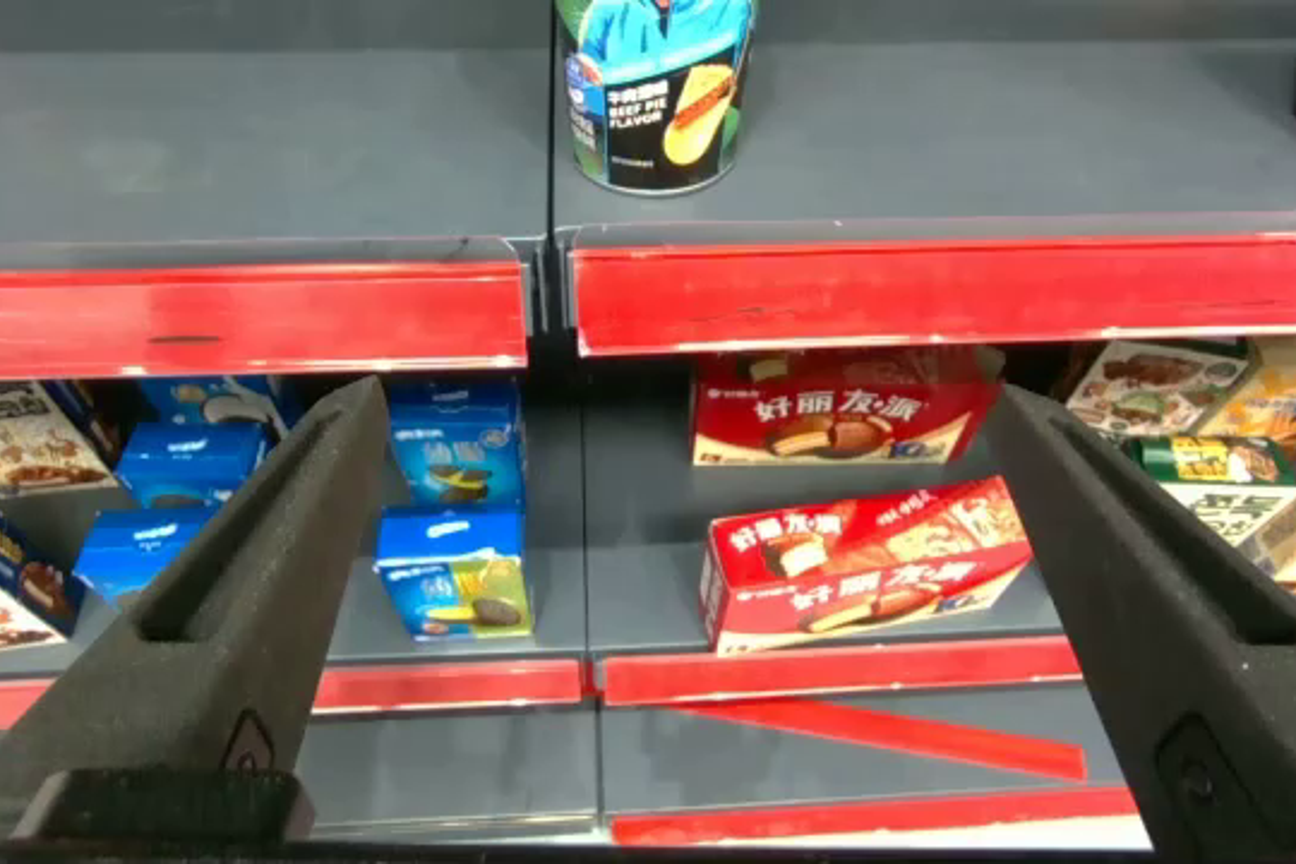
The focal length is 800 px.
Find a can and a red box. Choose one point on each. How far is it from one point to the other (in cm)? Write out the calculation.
Can: at (654, 51), depth: about 24.9 cm
Red box: at (841, 567), depth: about 50.7 cm
Difference in the image plane: about 24.0 cm
Depth difference = 50.7 - 24.9 = 25.8 cm
Distance = sqrt(difference in the image plane^2 + depth difference^2) = sqrt(24.0^2 + 25.8^2) = 35.2 cm
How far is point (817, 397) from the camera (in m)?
0.606
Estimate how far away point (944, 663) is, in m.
0.587
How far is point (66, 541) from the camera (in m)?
0.595
